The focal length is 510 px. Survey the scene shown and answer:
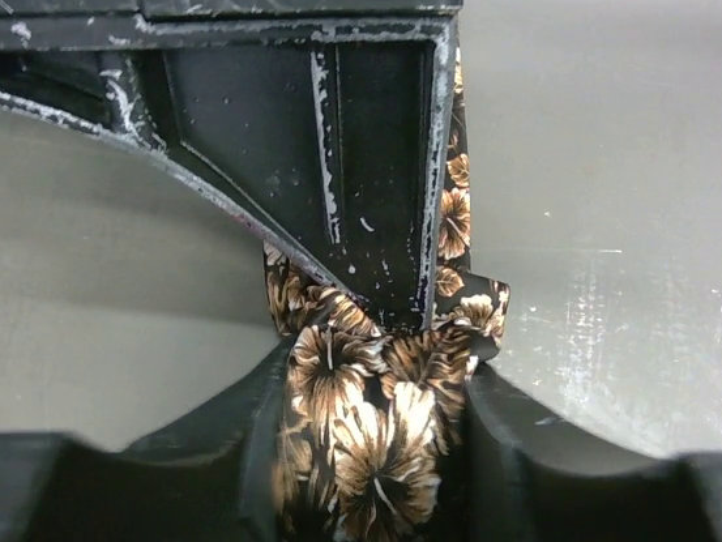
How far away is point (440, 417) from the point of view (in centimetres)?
8.6

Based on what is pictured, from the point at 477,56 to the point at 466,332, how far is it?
0.110 meters

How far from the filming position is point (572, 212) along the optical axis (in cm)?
16.4

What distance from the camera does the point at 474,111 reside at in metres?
0.177

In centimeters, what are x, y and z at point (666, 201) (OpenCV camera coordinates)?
(10.0, -2.3, 16.4)

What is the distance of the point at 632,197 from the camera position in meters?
0.165

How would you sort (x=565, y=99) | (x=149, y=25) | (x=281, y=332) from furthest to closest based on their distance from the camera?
(x=565, y=99), (x=281, y=332), (x=149, y=25)

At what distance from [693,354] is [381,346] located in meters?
0.100

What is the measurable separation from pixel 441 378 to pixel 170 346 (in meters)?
0.087

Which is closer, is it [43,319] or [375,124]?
[375,124]

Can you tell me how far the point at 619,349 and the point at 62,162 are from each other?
0.192m

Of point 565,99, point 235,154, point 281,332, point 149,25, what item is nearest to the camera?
point 149,25

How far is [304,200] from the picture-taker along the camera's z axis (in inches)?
4.33

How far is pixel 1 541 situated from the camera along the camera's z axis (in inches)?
1.21

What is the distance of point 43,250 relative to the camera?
0.545 feet

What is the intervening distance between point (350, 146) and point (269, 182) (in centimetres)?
1.9

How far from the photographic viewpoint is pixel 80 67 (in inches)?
3.89

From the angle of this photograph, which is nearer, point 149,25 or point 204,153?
point 149,25

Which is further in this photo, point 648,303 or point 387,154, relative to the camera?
point 648,303

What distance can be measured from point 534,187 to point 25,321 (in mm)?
168

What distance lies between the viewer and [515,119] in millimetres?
176

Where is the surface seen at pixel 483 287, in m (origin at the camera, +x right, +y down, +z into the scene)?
(0.032, 0.005, 0.134)

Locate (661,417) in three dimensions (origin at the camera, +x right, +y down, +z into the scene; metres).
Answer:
(0.087, 0.042, 0.143)
